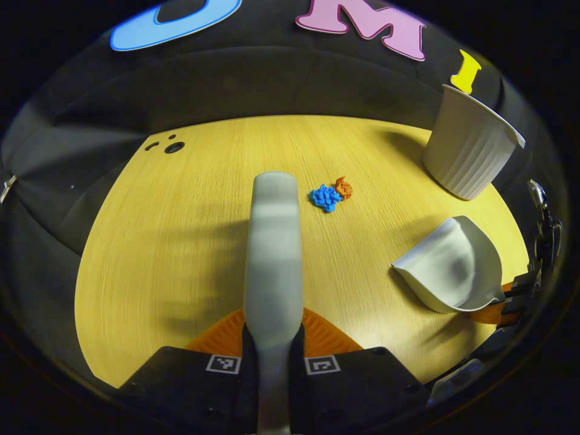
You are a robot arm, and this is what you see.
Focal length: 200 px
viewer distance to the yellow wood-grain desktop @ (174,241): 0.24 meters
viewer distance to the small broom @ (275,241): 0.12 meters
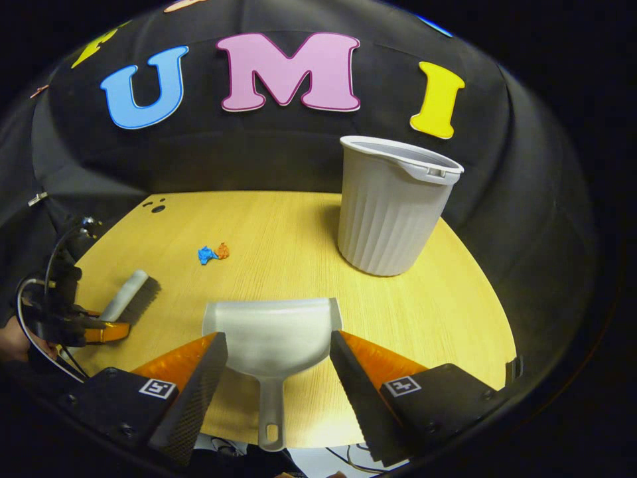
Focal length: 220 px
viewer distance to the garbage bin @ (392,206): 0.30 meters
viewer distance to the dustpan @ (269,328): 0.28 meters
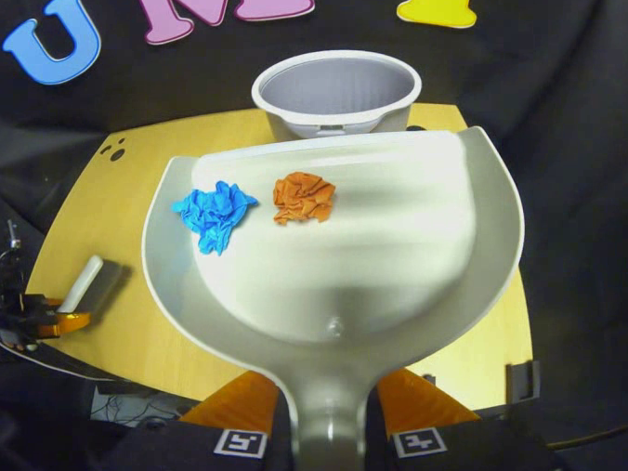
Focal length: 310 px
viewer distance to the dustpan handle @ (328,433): 0.08 meters
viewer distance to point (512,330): 0.30 meters
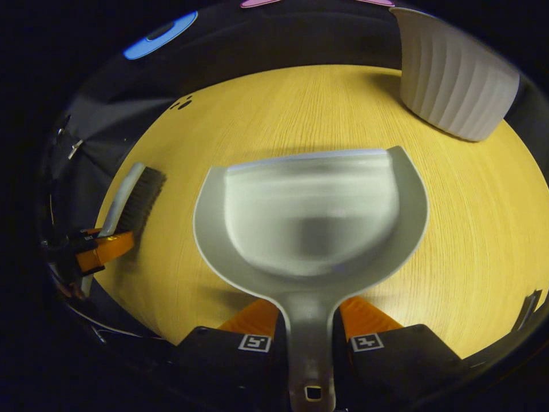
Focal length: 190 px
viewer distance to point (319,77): 0.31 meters
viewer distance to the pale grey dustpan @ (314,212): 0.16 meters
